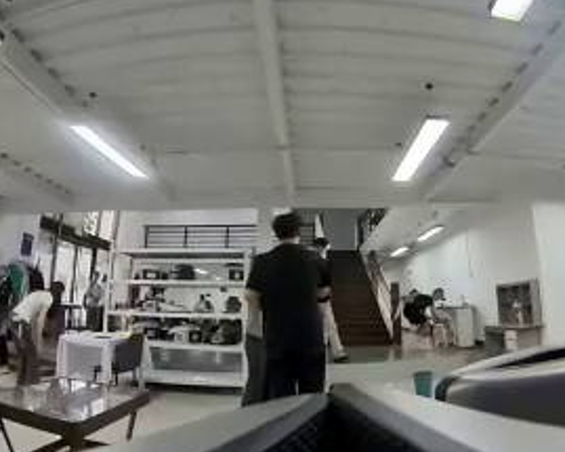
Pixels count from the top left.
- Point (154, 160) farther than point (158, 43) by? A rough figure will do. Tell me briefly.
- Just about 1.8m.
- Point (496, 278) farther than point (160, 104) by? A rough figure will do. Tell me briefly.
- Just about 1.2m.
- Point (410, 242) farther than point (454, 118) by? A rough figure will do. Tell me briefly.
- Just about 1.9m.
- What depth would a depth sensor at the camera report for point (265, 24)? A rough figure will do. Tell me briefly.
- 1.7m, roughly.
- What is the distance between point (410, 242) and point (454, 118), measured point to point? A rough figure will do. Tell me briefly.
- ~2.4m
